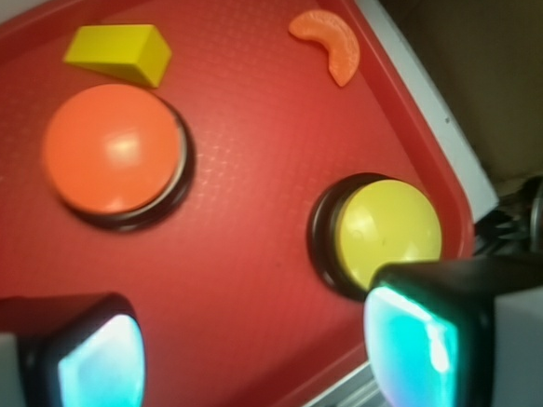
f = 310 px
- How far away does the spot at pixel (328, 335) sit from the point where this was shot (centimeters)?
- 19.8 centimeters
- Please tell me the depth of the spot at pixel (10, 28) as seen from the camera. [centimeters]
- 16.7 centimeters
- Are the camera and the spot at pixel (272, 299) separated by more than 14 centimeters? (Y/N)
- Y
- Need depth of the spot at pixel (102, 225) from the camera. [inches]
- 6.8 inches
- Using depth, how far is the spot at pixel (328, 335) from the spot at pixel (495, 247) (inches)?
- 5.7 inches
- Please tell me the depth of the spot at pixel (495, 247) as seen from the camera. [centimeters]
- 22.6 centimeters
